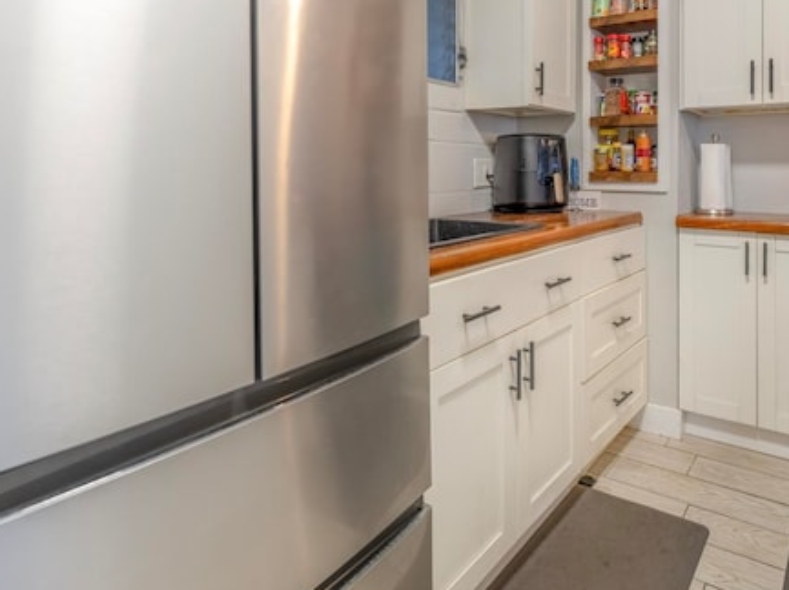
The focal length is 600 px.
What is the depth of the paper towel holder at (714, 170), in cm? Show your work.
Opposite edges: (714, 134), (714, 215)
True size ≈ 33.8 cm
Size in the image = 215 - 134 = 81 px
Distance from the camera = focal length * true size / size in the image = 600 * 33.8 / 81 = 250.4 cm
